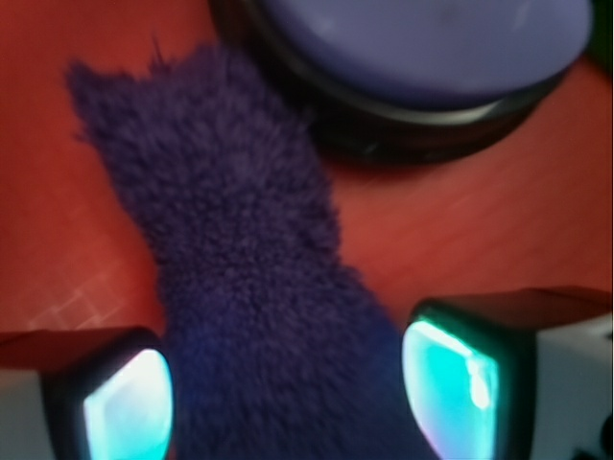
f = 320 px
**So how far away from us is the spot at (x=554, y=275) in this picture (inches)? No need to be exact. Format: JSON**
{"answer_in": 4}

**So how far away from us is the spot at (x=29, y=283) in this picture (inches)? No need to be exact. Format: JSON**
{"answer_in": 3}

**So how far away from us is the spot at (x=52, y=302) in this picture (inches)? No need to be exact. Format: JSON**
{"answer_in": 3}

